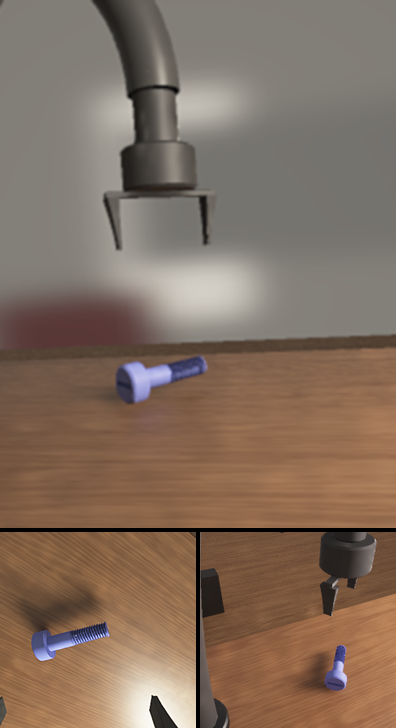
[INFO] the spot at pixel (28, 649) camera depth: 0.282 m
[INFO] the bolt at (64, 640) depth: 0.244 m
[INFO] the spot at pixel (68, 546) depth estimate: 0.222 m
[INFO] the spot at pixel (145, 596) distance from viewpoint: 0.249 m
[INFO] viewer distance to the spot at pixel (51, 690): 0.319 m
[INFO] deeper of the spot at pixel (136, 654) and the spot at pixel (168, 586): the spot at pixel (136, 654)
